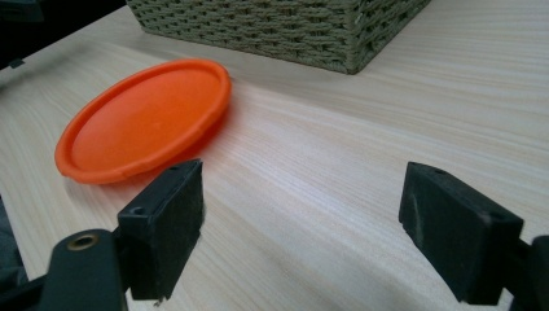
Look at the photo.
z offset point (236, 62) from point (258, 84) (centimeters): 4
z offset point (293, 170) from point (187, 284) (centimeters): 3
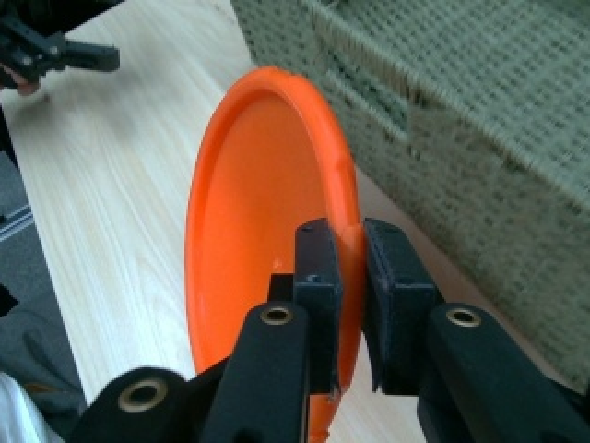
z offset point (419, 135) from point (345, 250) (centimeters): 11
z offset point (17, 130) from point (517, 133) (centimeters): 14
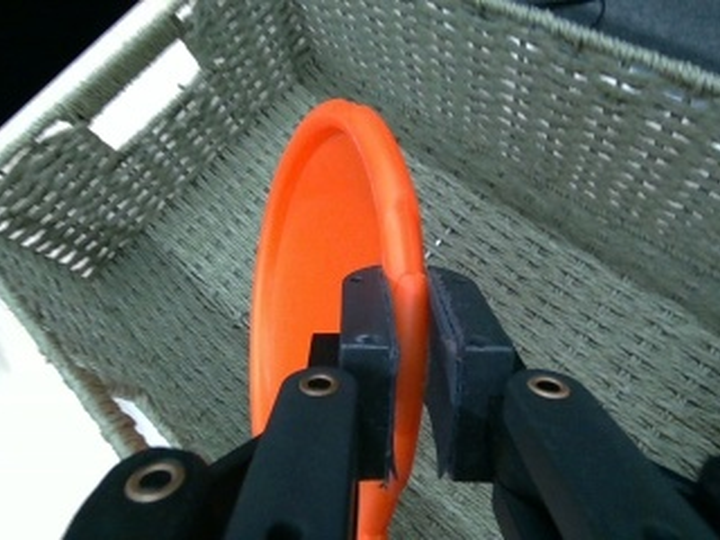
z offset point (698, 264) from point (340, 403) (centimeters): 21
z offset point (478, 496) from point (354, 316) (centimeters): 17
